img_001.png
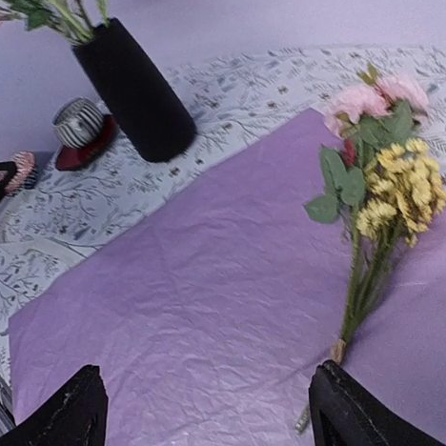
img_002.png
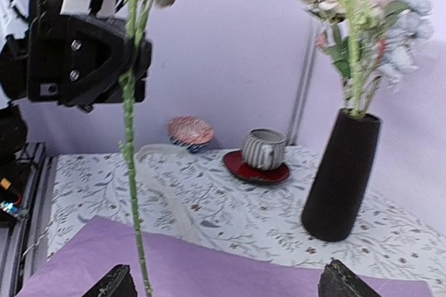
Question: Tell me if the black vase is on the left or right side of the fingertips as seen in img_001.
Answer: Left.

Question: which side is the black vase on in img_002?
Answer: Right.

